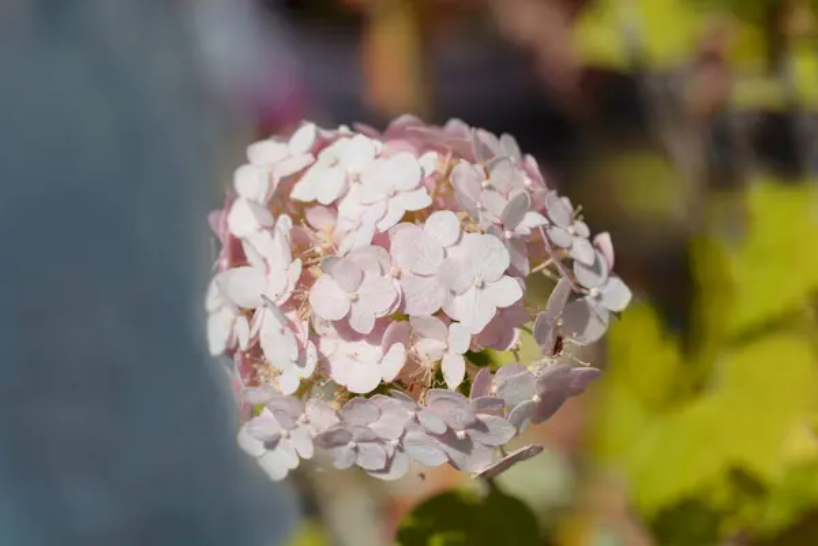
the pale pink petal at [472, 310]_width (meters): 0.013
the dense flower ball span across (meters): 0.126
